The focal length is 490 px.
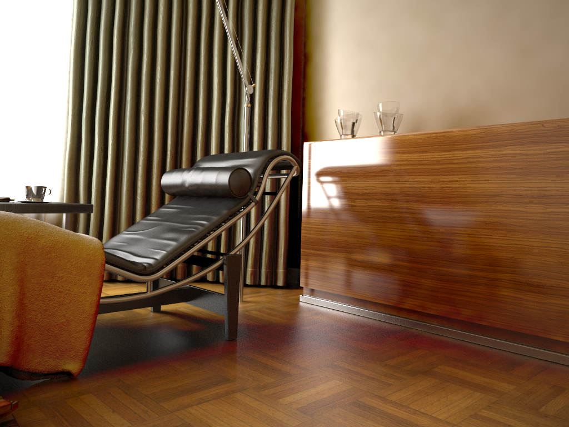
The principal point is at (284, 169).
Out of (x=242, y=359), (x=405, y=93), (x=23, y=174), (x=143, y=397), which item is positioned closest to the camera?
(x=143, y=397)

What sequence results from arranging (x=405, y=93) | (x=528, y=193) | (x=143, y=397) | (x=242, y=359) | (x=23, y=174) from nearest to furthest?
(x=143, y=397), (x=242, y=359), (x=528, y=193), (x=405, y=93), (x=23, y=174)

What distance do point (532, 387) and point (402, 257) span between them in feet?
2.69

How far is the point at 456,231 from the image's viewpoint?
210 cm

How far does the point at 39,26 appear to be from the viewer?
3.23 meters

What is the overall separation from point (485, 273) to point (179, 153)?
2114 mm

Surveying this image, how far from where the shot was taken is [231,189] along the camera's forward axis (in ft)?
6.68

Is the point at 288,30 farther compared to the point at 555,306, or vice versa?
the point at 288,30

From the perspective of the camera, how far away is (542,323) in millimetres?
1827

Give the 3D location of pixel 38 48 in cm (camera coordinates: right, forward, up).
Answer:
(-162, 322, 79)

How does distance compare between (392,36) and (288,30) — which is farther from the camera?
(288,30)

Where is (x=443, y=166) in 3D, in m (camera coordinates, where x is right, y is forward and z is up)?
(0.70, 2.16, 0.01)

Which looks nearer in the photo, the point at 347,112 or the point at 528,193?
the point at 528,193

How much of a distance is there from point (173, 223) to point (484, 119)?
5.31ft

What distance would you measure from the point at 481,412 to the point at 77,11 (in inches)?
127

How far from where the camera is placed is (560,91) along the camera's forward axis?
2239mm

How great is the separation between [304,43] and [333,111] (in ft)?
1.94

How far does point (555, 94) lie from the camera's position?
88.7 inches

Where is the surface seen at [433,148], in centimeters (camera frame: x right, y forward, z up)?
(67, 220, 9)

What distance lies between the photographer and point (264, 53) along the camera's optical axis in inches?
129

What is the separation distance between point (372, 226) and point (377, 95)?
934mm

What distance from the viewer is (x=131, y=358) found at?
5.63 feet

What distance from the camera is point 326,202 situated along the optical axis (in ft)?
8.68
